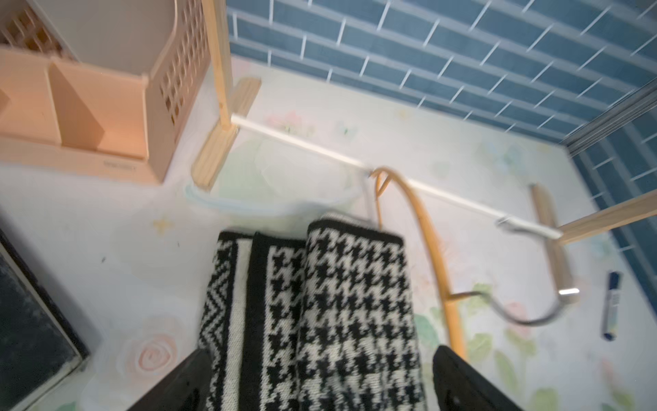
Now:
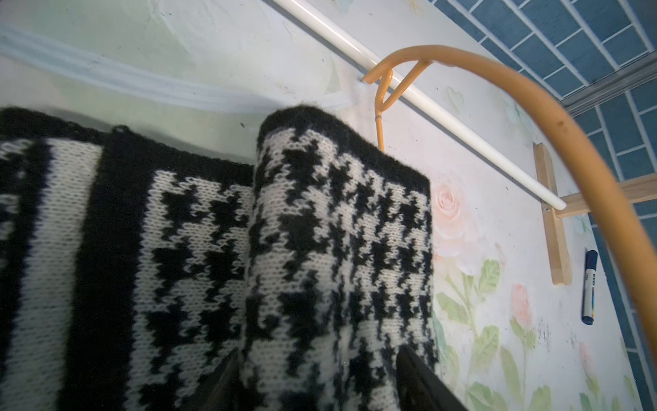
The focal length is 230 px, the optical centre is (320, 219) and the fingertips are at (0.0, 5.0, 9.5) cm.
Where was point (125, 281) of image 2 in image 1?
[261, 292]
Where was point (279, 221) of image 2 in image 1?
[314, 267]
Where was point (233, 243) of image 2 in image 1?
[300, 276]
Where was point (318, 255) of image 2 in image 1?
[329, 279]
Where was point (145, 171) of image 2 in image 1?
[266, 248]
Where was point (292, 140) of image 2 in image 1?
[319, 234]
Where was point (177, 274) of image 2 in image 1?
[279, 289]
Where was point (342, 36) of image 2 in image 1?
[350, 158]
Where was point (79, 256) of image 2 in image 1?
[247, 282]
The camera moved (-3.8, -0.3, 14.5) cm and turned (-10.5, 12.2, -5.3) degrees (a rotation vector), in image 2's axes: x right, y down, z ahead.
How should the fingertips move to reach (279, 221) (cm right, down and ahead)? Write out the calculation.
Same point in image 1: (314, 267)
Lens distortion: small, but non-square pixels can throw off triangulation
Depth ≈ 8.4 cm
Right of the camera = (x − centre x) × depth ÷ focal length = (279 − 320) × 8.4 ÷ 230 = -1.5 cm
Down from the camera = (y − centre y) × depth ÷ focal length = (221 − 219) × 8.4 ÷ 230 = 0.1 cm
Offset = (right, down, depth) − fingertips = (-1.5, 0.1, 8.4) − (0.0, 5.0, 9.5) = (-1.5, -4.9, -1.1) cm
Between the fingers? no
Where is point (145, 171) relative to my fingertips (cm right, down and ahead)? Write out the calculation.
Same point in image 1: (266, 248)
Lens distortion: small
Without the rotation = (266, 248) rotated by (10.5, -12.2, 5.3) degrees = (210, 198)
Parallax in x = 210 − 145 = 65 px
Pixels from centre = 210 − 320 = -110 px
Depth = (focal length × move right − pixels from centre × move ahead) ÷ parallax = (230 × (-3.8) − (-110) × 14.5) ÷ 65 = (-874 − (-1595)) ÷ 65 = 721 ÷ 65 = 11.1 cm
Right of the camera = (x − centre x) × depth ÷ focal length = (145 − 320) × 11.1 ÷ 230 = -8.4 cm
Down from the camera = (y − centre y) × depth ÷ focal length = (171 − 219) × 11.1 ÷ 230 = -2.3 cm
Offset = (right, down, depth) − fingertips = (-8.4, -2.3, 11.1) − (0.0, 5.0, 9.5) = (-8.4, -7.3, 1.6) cm
Between the fingers? no
